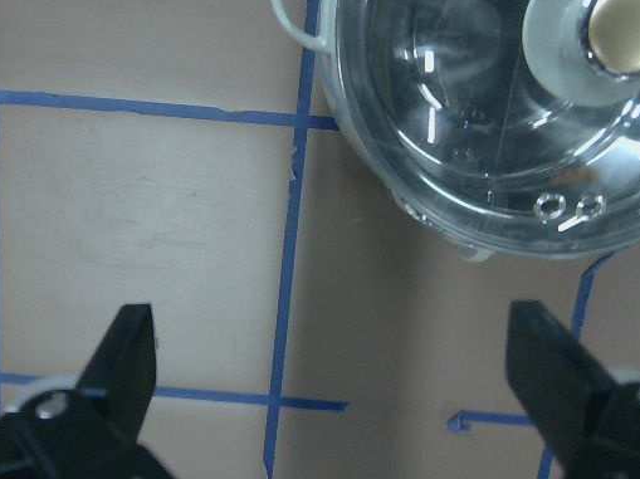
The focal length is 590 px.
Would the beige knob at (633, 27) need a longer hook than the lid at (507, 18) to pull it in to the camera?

no

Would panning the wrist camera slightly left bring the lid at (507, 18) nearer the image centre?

no

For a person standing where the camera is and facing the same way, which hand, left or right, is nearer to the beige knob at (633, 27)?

right

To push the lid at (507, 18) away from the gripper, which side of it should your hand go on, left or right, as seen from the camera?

left

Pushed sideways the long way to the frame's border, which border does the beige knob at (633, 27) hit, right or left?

left

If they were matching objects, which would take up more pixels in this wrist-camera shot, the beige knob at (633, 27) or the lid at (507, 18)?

the beige knob

